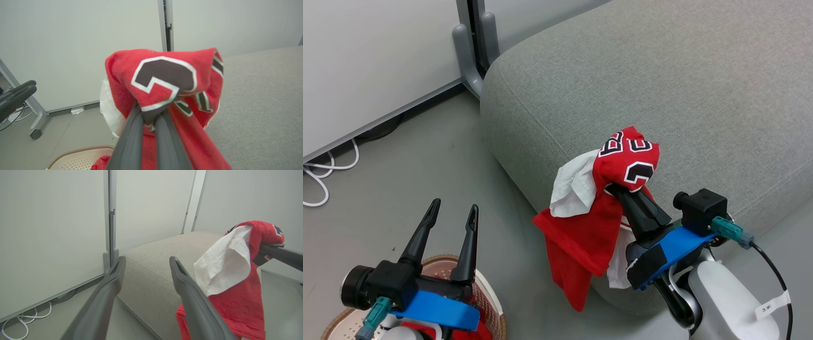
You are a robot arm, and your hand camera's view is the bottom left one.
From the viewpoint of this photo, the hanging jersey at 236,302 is 16.6 cm away.
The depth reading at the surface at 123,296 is 52.2 cm.
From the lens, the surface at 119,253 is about 82.6 cm away.
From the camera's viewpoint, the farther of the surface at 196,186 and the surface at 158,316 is the surface at 196,186.
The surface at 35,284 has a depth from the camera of 48.6 cm.
